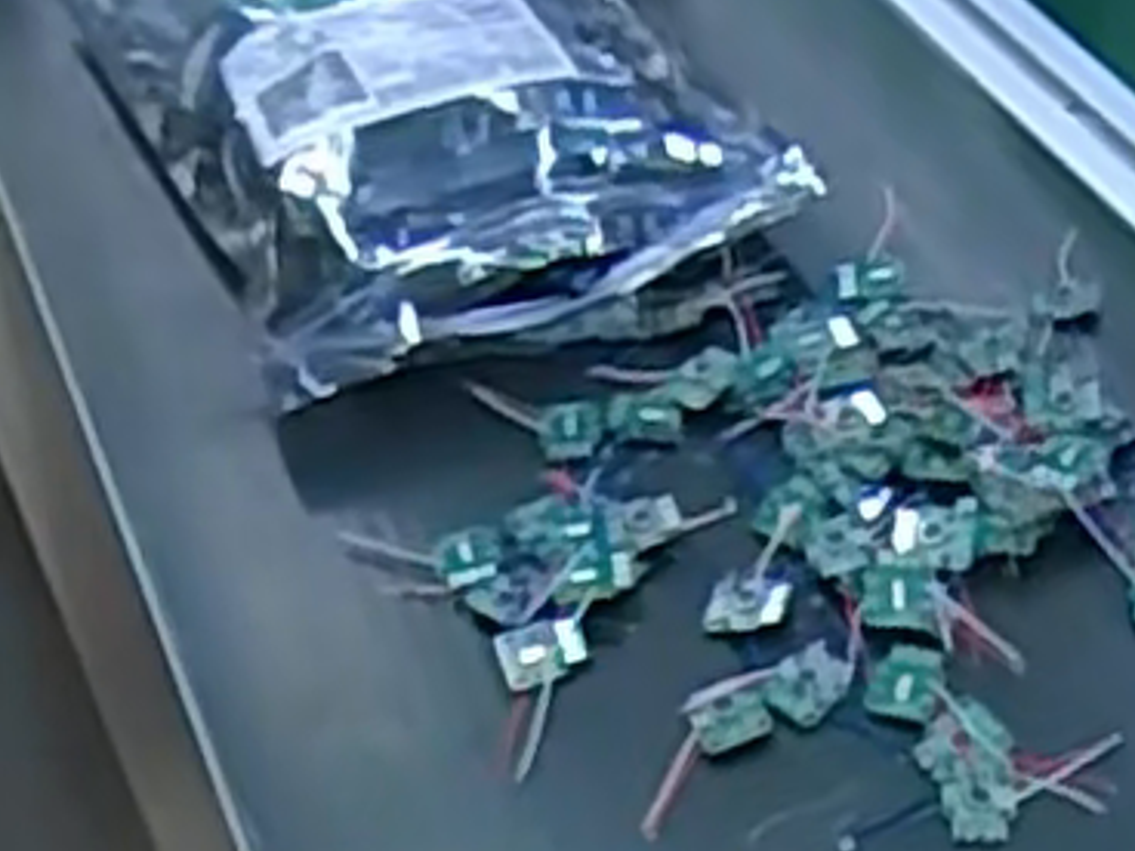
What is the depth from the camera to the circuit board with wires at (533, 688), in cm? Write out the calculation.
Edges: (506, 630), (526, 777)
Real size parallel to the image plane ≈ 3.6 cm
Size in the image = √((526 − 506)² + (777 − 630)²) = 148 px
Focal length ≈ 2000 px
Distance from the camera = focal length × real size ÷ size in the image = 2000 × 3.6 ÷ 148 = 48.6 cm
